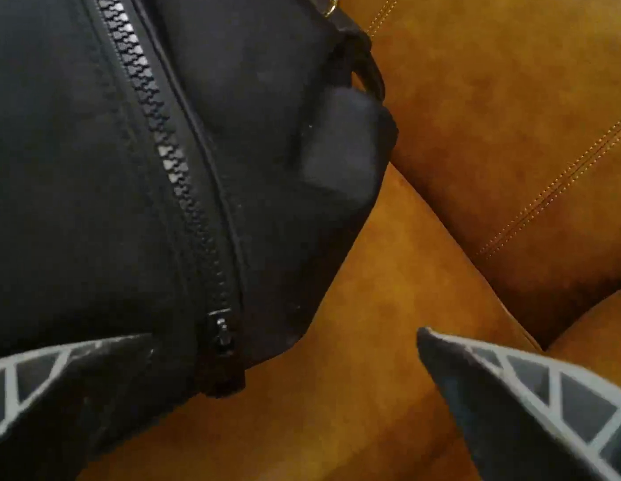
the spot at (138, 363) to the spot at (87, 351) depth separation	3 cm
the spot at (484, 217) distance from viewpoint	46 cm
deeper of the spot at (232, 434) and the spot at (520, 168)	The spot at (520, 168)
